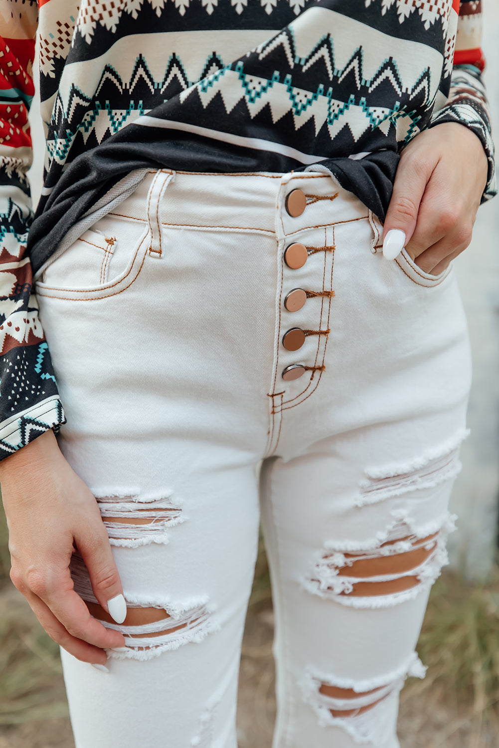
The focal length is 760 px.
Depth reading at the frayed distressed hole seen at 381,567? About 26.9 in
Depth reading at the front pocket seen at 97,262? About 22.3 in
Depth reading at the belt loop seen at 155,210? About 21.4 in
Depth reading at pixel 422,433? About 26.2 in
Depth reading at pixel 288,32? About 21.2 in
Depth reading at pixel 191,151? About 21.8 in
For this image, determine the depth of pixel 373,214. About 23.1 in
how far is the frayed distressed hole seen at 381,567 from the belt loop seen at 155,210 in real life About 14.7 in
